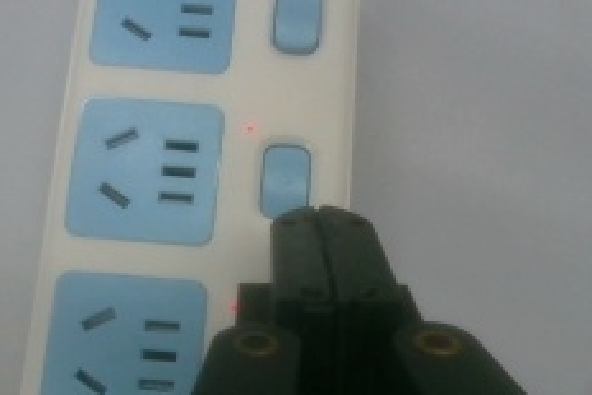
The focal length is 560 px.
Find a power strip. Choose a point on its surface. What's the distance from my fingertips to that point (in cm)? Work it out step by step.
Where the fingertips would meet: pixel (310, 248), depth: about 11.2 cm
Power strip: pixel (210, 110), depth: about 13.4 cm
Ahead = object depth - fingertip depth = 13.4 - 11.2 = 2.2 cm
Right of the fingertips: about -2.2 cm
Down from the fingertips: about -3.2 cm
Total distance = sqrt(ahead^2 + right^2 + down^2) = sqrt(2.2^2 + (-2.2)^2 + (-3.2)^2) = 4.5 cm
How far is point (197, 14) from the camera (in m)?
0.14
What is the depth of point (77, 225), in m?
0.13
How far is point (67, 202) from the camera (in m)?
0.13
